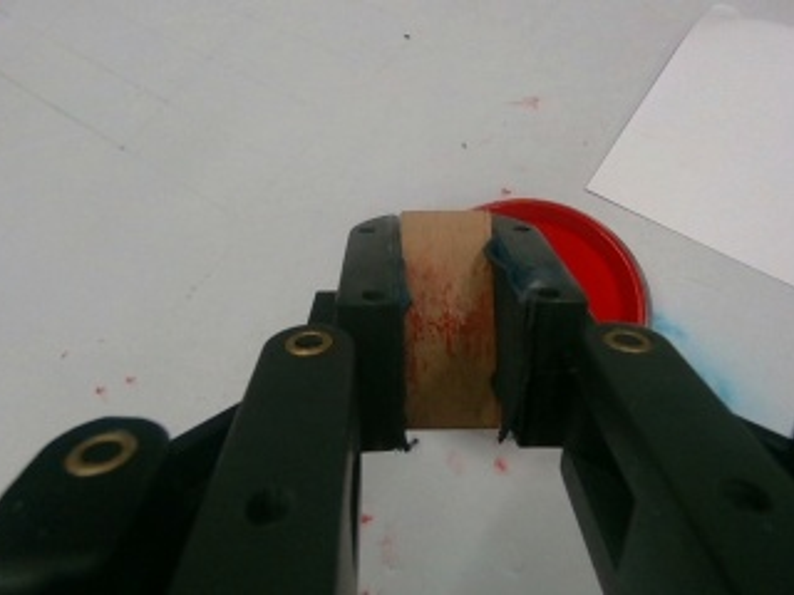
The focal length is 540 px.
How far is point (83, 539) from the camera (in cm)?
5.0
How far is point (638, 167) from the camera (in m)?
0.199
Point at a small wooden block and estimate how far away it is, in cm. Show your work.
Pixel: (450, 326)
Opposite edges: (449, 211), (453, 427)
Span in the image = sqrt((453 - 449)^2 + (427 - 211)^2) = 216 px
Actual span ≈ 4.2 cm
Distance = focal length * actual span / span in the image = 540 * 4.2 / 216 = 10.5 cm
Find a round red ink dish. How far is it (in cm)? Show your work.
Pixel: (589, 246)
Opposite edges: (525, 199), (646, 316)
Span in the image = sqrt((646 - 525)^2 + (316 - 199)^2) = 168 px
Actual span ≈ 5.5 cm
Distance = focal length * actual span / span in the image = 540 * 5.5 / 168 = 17.7 cm
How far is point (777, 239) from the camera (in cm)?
18.1
